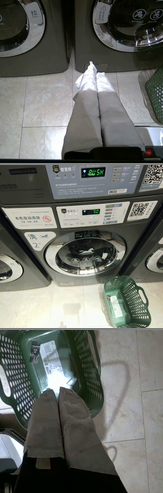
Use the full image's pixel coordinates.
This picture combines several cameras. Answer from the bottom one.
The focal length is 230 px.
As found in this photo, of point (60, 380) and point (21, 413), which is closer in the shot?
point (21, 413)

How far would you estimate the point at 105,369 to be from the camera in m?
0.994

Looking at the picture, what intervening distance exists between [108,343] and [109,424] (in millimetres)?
343

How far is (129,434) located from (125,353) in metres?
0.345

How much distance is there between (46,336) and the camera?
0.950 metres

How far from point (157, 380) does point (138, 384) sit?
7.5 cm

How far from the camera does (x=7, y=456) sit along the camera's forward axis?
78.1 cm

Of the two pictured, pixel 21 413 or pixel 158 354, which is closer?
pixel 21 413

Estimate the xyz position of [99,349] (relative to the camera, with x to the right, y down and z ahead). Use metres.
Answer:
(0.069, -0.257, 0.977)

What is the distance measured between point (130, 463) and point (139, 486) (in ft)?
0.374

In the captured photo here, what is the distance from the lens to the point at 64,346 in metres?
0.962

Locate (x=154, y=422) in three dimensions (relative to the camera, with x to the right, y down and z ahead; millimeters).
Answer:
(300, 45, 1050)

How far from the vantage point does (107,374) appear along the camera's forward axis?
99.9 cm

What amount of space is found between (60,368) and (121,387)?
0.266 meters

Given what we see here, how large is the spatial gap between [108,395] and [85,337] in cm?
35.7

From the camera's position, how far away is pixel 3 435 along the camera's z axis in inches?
30.09

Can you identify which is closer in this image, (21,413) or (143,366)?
(21,413)

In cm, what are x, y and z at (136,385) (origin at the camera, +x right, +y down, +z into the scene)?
(22.0, -11.0, 101.5)

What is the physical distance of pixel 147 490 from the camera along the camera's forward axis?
1.109m

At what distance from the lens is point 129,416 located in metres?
1.037

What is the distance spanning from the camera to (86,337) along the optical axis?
69.9 centimetres
